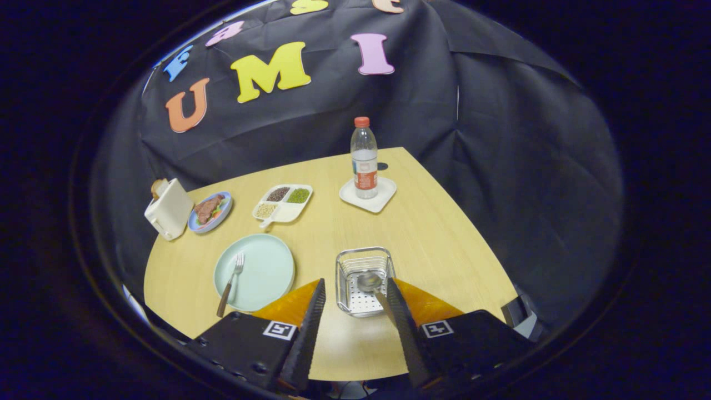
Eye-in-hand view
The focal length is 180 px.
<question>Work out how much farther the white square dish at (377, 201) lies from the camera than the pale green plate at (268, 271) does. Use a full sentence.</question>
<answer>Compared with the pale green plate at (268, 271), the white square dish at (377, 201) is farther from the lens by 146 mm.</answer>
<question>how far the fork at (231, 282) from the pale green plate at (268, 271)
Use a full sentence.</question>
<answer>The fork at (231, 282) and the pale green plate at (268, 271) are 100 mm apart.</answer>
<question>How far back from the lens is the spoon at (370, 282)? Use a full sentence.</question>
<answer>The spoon at (370, 282) lies at roughly 267 mm from the camera.</answer>
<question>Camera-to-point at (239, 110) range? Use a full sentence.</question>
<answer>The camera is separated from the point at (239, 110) by 572 mm.</answer>
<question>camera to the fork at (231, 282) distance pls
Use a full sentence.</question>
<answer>Relative to the camera, the fork at (231, 282) sits at a depth of 272 mm.</answer>
